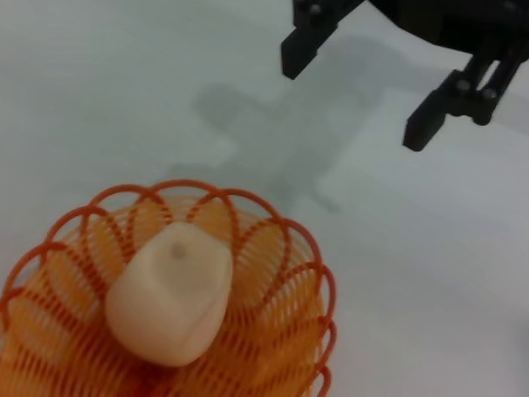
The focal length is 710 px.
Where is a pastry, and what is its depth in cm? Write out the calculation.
Location: (170, 291)
Edges: (136, 355), (210, 234)
Span in pixels = √((210 - 136)² + (355 - 234)²) = 142 px
Actual span ≈ 6.5 cm
Depth = focal length · actual span / span in pixels = 710 · 6.5 / 142 = 32.5 cm
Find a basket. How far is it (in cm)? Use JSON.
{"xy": [46, 354], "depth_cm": 30.3}
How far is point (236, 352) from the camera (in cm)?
33.8
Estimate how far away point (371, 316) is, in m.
0.391
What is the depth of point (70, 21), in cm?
55.4
